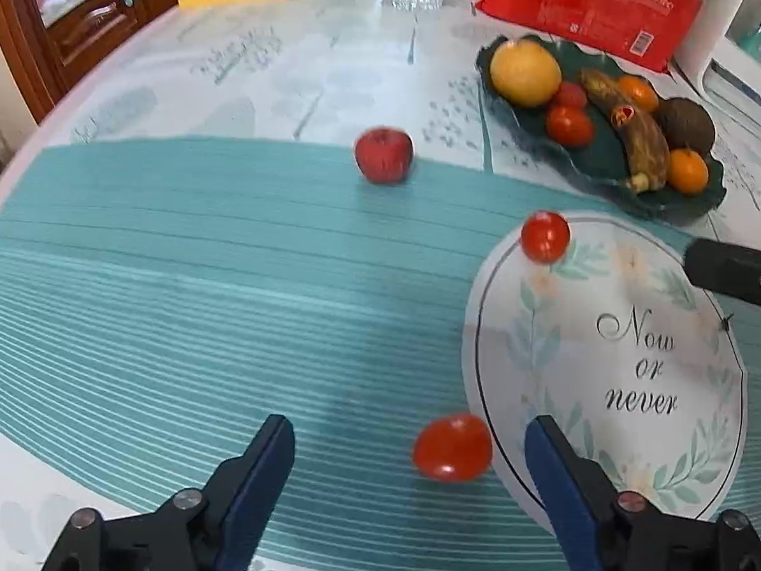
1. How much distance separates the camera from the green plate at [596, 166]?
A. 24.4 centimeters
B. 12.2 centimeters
A.
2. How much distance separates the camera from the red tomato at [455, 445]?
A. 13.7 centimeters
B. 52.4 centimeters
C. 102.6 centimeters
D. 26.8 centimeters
A.
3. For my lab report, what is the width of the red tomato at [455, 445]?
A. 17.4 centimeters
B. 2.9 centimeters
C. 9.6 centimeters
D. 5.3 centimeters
B.
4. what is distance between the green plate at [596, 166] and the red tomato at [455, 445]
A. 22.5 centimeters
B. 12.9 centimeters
A.
